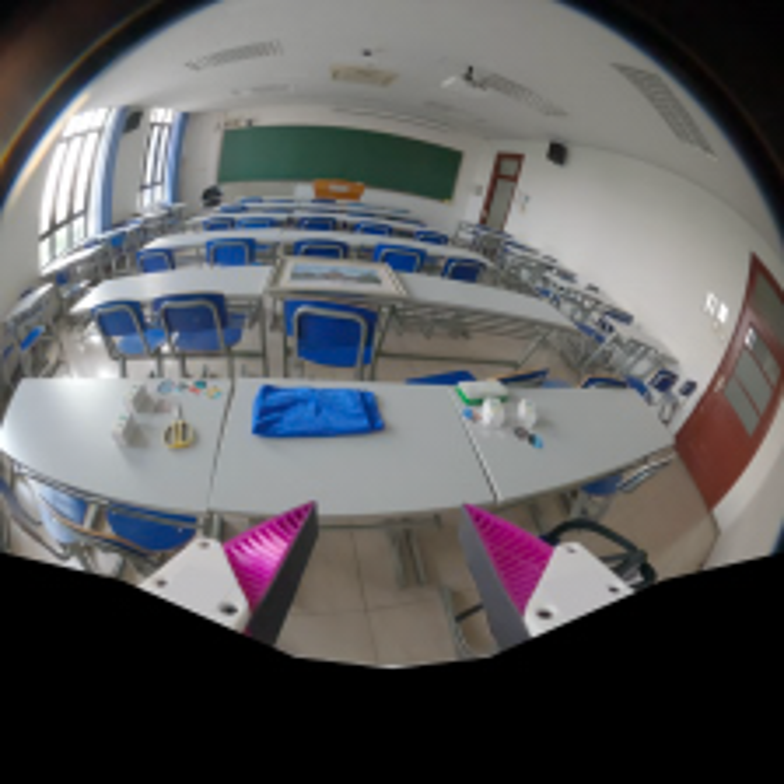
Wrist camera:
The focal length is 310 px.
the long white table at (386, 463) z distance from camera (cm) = 66
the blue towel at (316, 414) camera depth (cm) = 70
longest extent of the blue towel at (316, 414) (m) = 0.30
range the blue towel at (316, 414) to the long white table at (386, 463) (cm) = 20
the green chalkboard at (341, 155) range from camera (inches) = 204
